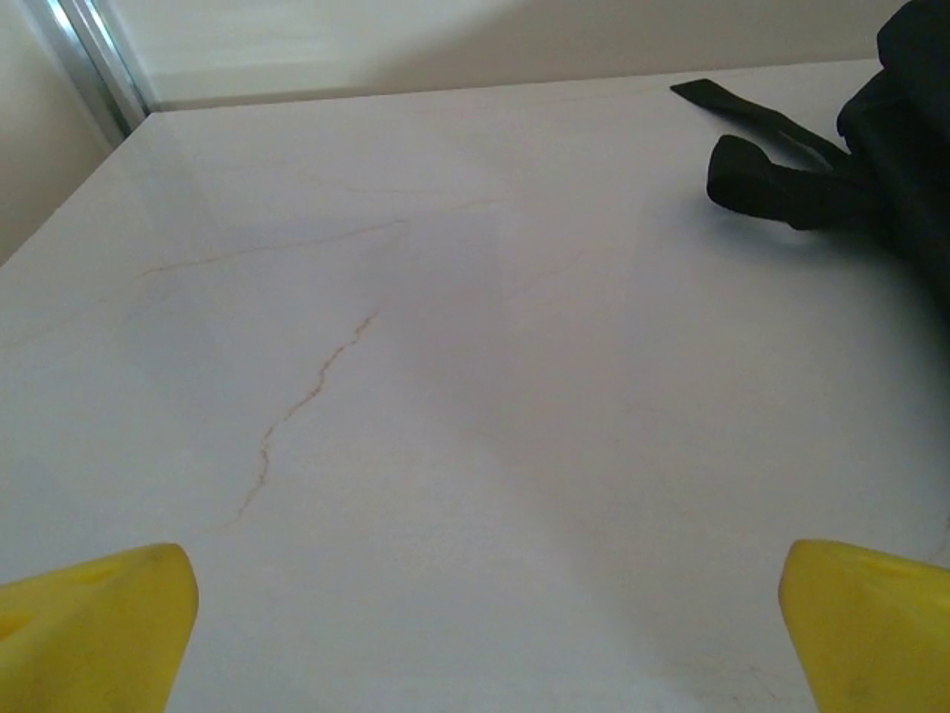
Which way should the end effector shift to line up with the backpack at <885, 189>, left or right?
right
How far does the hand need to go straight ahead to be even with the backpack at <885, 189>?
167 millimetres.
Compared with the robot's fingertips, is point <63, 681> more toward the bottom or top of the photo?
Bottom.
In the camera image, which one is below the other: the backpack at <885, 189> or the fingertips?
The fingertips.
